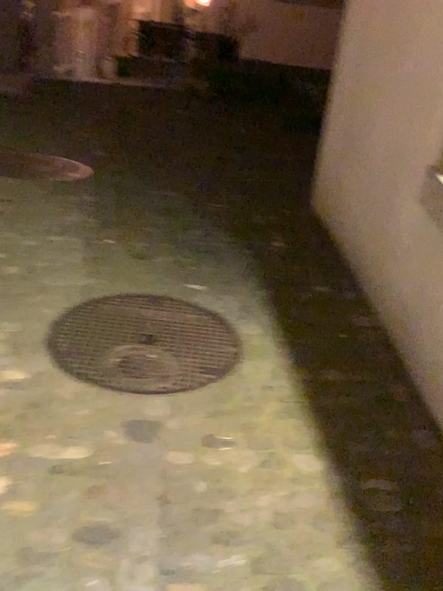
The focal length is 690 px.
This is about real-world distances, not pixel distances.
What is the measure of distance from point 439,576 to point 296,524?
13.6 inches

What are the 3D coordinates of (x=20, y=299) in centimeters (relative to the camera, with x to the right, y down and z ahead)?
(-79, 2, 267)

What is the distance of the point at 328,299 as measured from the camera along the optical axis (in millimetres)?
3002

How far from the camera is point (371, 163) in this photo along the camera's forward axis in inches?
109

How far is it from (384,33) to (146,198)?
1776 mm

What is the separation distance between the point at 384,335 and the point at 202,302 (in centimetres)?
74

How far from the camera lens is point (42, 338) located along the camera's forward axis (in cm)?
243

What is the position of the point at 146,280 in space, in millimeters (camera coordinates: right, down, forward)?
(-325, -66, 2983)

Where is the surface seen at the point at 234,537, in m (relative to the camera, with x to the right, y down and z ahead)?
(0.03, 0.58, 1.70)

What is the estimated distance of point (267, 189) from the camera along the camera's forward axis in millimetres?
4564

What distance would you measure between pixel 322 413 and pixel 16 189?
7.99 ft

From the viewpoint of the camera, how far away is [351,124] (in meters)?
3.06

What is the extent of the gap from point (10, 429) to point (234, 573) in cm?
77

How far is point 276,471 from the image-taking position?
1.93 m

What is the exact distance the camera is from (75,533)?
165cm

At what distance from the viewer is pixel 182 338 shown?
256 centimetres

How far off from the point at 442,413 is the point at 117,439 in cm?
94

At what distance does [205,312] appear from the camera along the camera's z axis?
2.77 m
